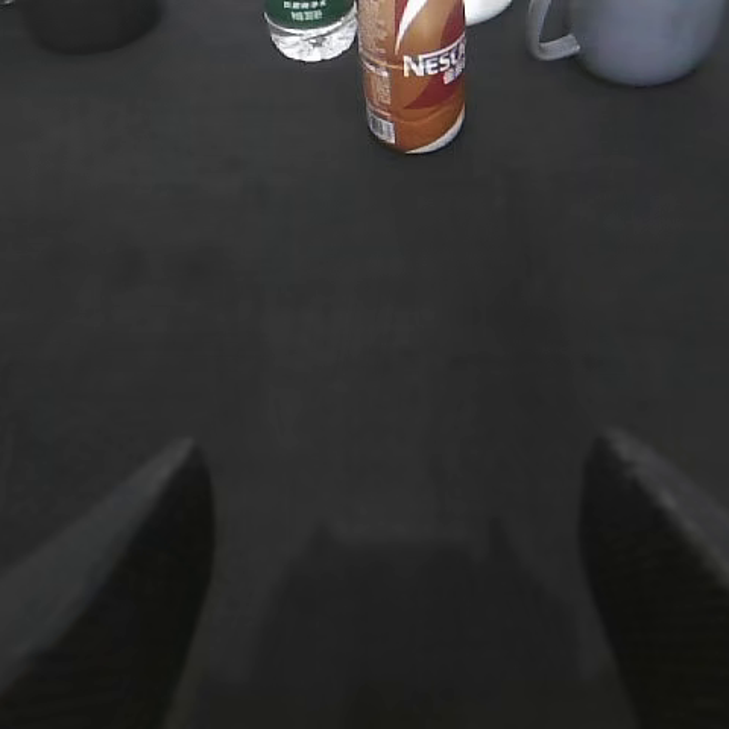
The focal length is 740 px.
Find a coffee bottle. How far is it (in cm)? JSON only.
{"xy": [412, 73], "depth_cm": 36.4}
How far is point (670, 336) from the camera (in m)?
0.314
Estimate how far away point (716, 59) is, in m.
0.434
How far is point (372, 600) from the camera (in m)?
0.257
